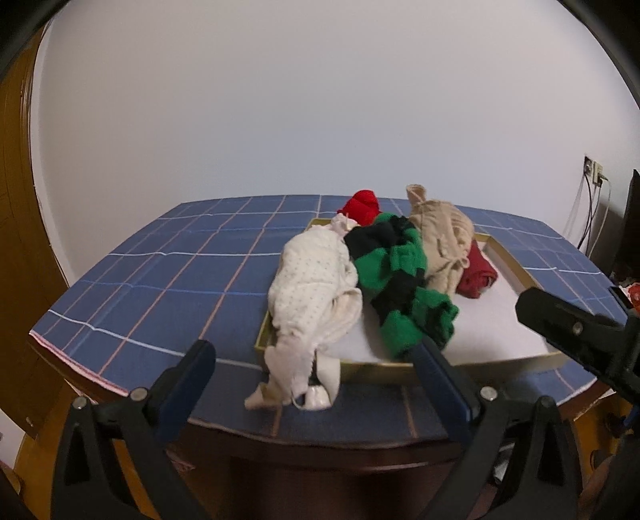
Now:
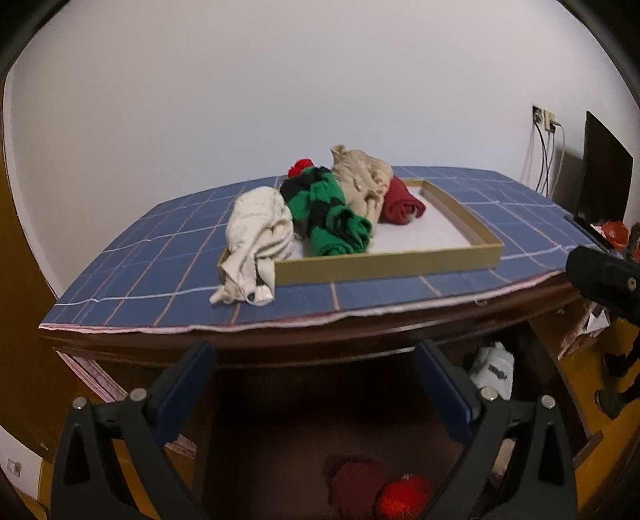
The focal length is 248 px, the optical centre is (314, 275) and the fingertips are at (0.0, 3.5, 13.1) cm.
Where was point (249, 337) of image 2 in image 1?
[294, 455]
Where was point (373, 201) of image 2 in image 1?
[454, 271]
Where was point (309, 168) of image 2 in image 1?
[384, 214]
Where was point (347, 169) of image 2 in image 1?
[432, 225]
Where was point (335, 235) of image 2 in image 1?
[422, 330]
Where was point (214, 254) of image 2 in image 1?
[243, 301]
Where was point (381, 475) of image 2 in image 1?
out of view
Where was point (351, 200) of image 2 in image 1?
[432, 269]
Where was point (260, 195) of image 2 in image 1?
[323, 247]
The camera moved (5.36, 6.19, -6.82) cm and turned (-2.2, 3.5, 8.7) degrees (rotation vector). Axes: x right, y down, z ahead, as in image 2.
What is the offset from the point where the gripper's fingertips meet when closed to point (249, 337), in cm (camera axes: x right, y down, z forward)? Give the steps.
Match in image 1: (294, 455)
Lens distortion: too large to triangulate
Depth ≈ 20.5 cm
Right of the camera ≈ -5.7 cm
Down from the camera ≈ 5.4 cm
Offset = (right, down, depth) - fingertips = (-5.7, 5.4, 20.5) - (0.0, 3.5, 13.1) = (-5.7, 1.9, 7.4) cm
Between the fingers? no
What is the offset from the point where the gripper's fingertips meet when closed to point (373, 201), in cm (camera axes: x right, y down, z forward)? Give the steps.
Match in image 1: (454, 271)
Lens distortion: too large to triangulate
Depth ≈ 30.3 cm
Right of the camera ≈ 7.5 cm
Down from the camera ≈ -9.6 cm
Offset = (right, down, depth) - fingertips = (7.5, -9.6, 30.3) - (0.0, 3.5, 13.1) = (7.5, -13.1, 17.2) cm
Between the fingers? no
